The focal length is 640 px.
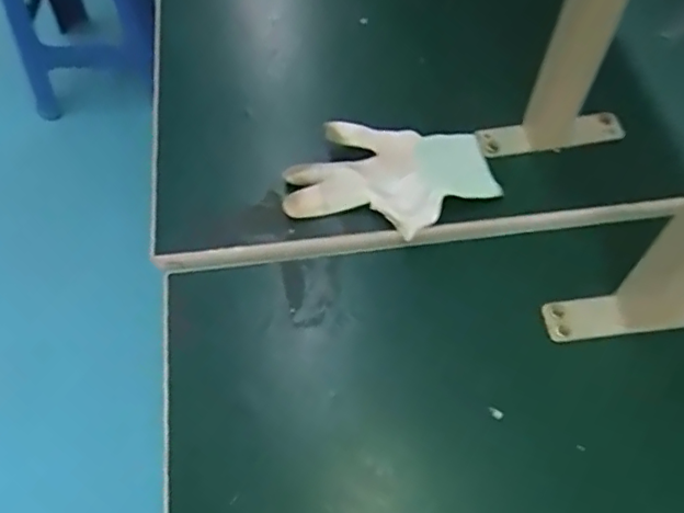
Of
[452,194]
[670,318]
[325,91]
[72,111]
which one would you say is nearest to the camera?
[670,318]

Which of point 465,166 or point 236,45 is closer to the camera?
point 465,166

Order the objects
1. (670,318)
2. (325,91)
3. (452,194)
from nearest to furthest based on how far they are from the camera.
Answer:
1. (670,318)
2. (452,194)
3. (325,91)

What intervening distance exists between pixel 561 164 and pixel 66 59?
1431 millimetres

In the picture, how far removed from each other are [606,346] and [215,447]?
1.091 feet

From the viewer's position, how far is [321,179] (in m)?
0.523

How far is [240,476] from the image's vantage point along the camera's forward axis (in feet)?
1.824

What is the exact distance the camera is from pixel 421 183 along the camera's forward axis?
1.687ft

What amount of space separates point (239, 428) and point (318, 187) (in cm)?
21.8

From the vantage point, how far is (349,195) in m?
0.517

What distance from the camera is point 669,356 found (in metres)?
0.470

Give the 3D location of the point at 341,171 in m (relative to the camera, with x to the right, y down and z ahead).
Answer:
(0.000, -0.070, 0.524)

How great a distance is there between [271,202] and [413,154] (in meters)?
0.124

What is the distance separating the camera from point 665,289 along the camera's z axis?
427 millimetres

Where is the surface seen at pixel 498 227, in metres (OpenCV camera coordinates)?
(0.123, -0.023, 0.504)

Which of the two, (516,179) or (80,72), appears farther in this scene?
(80,72)

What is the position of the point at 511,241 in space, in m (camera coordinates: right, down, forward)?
(0.134, -0.012, 0.505)

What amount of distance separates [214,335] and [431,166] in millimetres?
231

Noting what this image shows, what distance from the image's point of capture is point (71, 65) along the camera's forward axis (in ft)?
5.217

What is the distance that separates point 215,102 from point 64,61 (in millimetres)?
376

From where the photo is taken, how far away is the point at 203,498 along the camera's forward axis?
566 mm

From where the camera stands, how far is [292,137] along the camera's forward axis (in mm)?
1482
